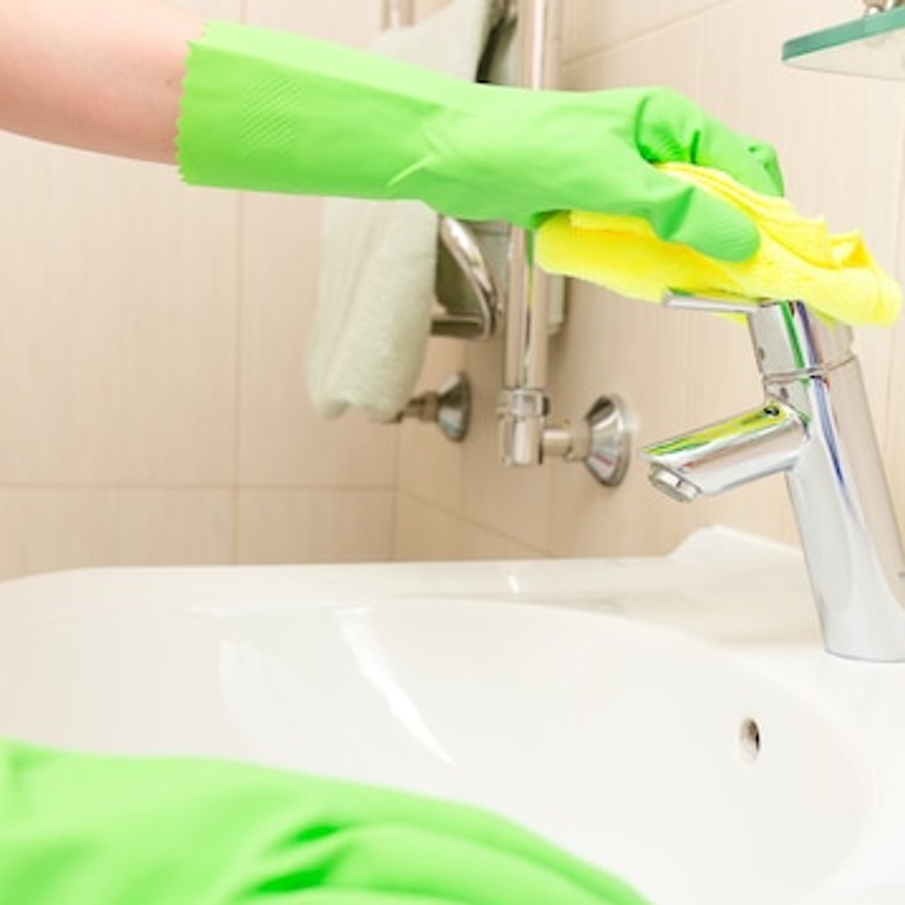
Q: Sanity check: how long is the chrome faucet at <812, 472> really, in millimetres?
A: 157
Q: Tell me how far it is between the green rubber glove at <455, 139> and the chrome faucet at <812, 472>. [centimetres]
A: 19.5
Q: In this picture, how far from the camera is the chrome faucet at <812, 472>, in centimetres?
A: 90.4
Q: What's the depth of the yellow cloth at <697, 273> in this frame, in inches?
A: 34.9
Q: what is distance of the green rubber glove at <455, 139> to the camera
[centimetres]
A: 89.1
